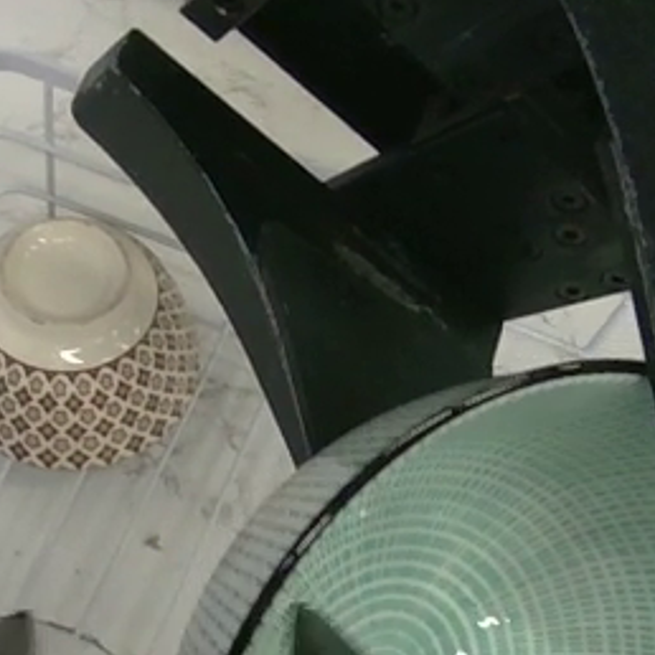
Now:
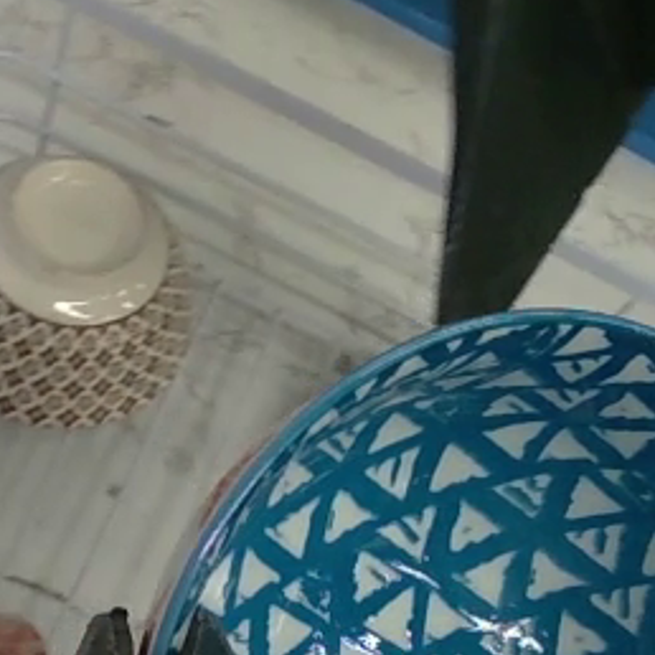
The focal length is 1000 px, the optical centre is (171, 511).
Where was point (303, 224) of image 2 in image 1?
hidden
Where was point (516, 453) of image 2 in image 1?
moved
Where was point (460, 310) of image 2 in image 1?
moved
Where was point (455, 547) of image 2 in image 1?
moved
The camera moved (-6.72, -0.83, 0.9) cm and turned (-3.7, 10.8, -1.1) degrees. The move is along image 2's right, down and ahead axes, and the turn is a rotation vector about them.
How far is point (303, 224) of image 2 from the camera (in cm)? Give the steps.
In image 1: hidden, so can't triangulate
Estimated depth ≈ 48.4 cm
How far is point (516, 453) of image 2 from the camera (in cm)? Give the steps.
In image 1: it moved, so can't triangulate
Estimated depth ≈ 16.8 cm
